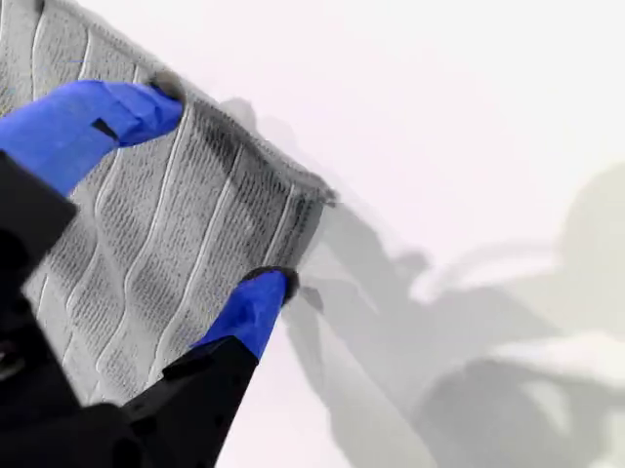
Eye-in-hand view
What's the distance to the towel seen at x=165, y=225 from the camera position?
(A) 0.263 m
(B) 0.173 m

B

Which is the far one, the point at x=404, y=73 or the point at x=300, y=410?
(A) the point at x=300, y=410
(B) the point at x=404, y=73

A

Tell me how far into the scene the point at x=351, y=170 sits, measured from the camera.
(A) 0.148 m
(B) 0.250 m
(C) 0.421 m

A

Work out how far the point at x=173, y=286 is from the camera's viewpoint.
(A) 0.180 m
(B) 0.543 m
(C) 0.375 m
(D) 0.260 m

A

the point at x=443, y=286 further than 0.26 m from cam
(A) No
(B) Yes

A

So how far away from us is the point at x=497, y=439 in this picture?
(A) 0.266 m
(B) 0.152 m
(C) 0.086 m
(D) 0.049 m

B

